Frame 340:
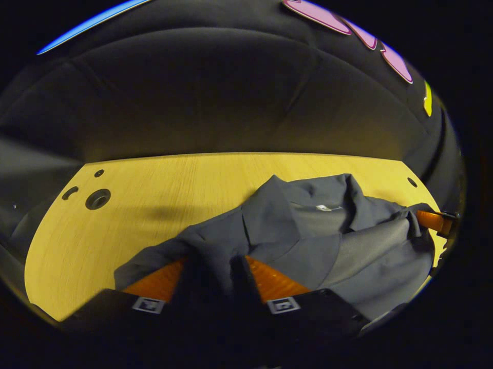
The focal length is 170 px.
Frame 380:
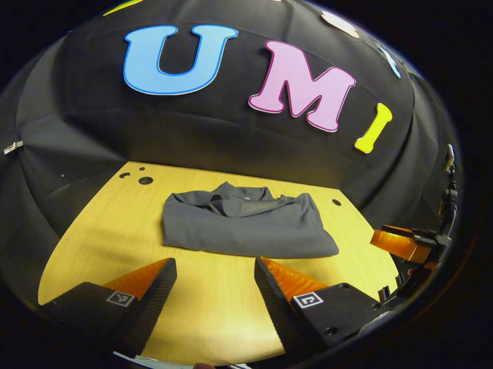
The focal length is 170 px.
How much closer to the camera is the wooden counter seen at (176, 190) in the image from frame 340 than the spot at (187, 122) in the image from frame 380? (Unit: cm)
23.6
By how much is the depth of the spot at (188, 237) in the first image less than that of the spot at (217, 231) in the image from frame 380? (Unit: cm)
20.8
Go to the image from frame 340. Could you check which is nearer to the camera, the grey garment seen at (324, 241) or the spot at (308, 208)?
grey garment seen at (324, 241)
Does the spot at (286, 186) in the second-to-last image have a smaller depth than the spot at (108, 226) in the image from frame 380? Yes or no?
yes
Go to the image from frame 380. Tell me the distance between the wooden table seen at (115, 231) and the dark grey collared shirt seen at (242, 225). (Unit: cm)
32.6
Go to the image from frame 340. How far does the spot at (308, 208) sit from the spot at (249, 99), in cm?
19.2
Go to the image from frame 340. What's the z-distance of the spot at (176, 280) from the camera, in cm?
8.6
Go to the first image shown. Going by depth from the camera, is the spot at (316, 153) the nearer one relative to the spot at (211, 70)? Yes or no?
no
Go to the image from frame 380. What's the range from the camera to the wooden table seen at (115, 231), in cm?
28.3
